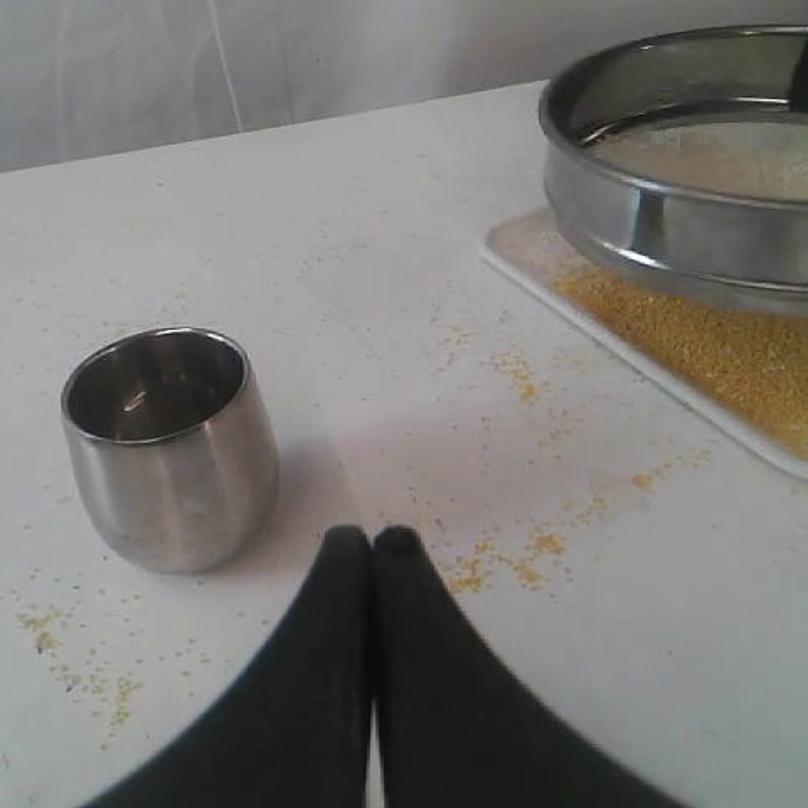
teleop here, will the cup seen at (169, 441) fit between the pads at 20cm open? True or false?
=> True
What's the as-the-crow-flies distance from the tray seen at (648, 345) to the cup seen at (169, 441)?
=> Roughly 25.5cm in a straight line.
